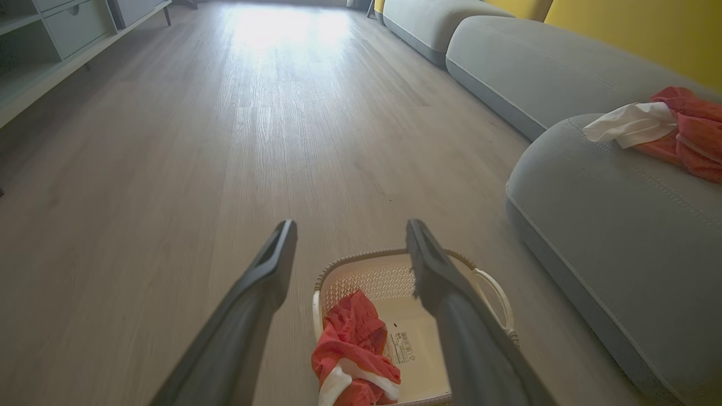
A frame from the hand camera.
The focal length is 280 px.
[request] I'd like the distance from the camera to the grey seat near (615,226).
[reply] roughly 47.5 centimeters
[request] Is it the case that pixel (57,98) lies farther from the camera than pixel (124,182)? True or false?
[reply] true
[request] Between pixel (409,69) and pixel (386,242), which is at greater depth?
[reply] pixel (409,69)
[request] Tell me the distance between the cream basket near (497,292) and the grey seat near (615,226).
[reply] roughly 25.9 centimeters
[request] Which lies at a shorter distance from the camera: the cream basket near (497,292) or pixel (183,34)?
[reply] the cream basket near (497,292)
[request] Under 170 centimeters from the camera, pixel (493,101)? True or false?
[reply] true
